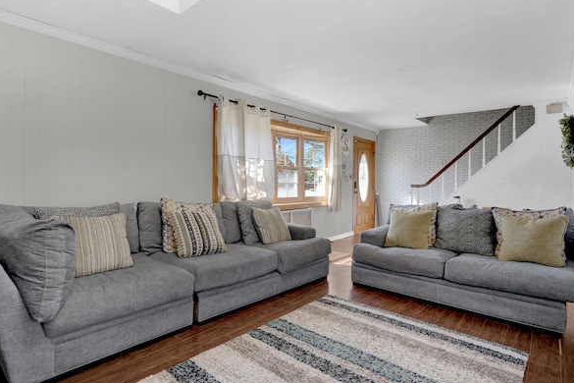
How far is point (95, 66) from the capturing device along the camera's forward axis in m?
3.12

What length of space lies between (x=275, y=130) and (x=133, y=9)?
9.62 feet

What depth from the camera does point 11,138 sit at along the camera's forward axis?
2.64m

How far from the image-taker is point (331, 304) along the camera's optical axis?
10.3 feet

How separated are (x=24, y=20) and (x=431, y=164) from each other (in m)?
7.19

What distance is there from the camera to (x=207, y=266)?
2.69 m

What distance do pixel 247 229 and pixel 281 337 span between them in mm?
1450

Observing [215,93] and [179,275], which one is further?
[215,93]

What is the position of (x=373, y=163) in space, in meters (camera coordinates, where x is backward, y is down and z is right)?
(-7.95, -0.66, 2.03)

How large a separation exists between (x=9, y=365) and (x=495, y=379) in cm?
266

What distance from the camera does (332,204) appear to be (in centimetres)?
619

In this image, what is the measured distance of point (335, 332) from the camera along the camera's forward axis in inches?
101

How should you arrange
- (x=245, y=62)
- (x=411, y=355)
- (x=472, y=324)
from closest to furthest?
(x=411, y=355), (x=472, y=324), (x=245, y=62)

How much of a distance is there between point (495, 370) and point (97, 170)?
11.4 feet

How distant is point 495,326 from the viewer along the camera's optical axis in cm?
273

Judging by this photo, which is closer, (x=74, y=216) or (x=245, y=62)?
(x=74, y=216)

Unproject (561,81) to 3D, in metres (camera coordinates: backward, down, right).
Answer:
(-4.18, -1.37, 3.40)

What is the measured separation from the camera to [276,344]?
7.75 ft

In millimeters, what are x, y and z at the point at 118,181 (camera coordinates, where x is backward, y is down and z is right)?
(-3290, -101, -1644)

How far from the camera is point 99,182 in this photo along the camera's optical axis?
3.16m

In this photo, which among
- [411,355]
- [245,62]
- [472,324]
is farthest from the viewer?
[245,62]

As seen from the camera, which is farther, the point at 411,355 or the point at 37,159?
the point at 37,159

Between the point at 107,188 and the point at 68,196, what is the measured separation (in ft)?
1.11
